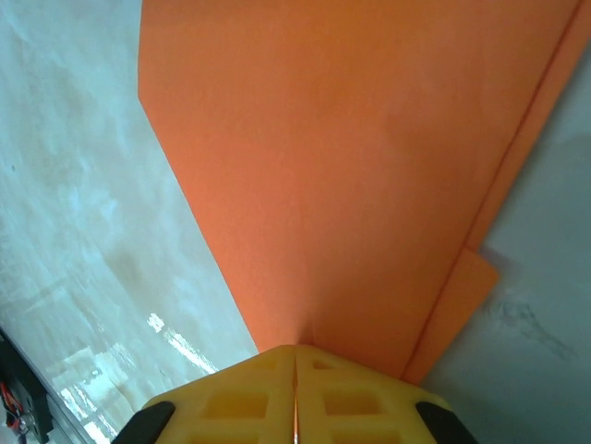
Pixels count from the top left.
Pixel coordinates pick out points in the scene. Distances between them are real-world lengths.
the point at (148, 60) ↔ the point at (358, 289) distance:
81 mm
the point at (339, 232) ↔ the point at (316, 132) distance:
21 mm
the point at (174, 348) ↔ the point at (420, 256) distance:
104 mm
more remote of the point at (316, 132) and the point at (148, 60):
the point at (148, 60)
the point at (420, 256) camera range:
66 mm
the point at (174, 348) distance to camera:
134 mm
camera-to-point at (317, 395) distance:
66 mm
